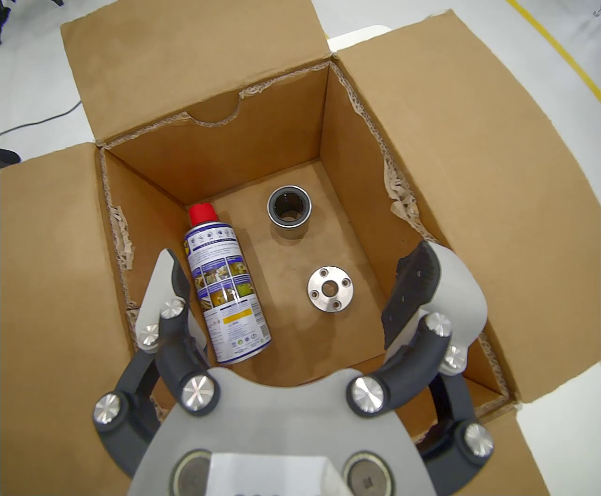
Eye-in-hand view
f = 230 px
### Depth estimate for the flange at (330, 288), please. [cm] Don't use digits.
Twenty-nine centimetres

### What is the depth value of the spot at (371, 203) in cm? Don't use digits.
Twenty-four centimetres

### From where the camera stands, is the spot at (129, 99) or the spot at (304, 124) closer?
The spot at (129, 99)

### When you look at this photo, can you tell me which of the two, the spot at (511, 381) or the spot at (289, 73), is positioned farther away from the camera that took it?
The spot at (289, 73)

### From the camera, how far is the spot at (205, 44) in cm? Don't use digits.
Twenty centimetres

### What's the distance from my viewpoint to the spot at (413, 83) in cm? Don't use digits.
Eighteen centimetres

### how far is it the spot at (413, 83) to the spot at (511, 381)
[cm] Don't use digits.
Twenty-four centimetres

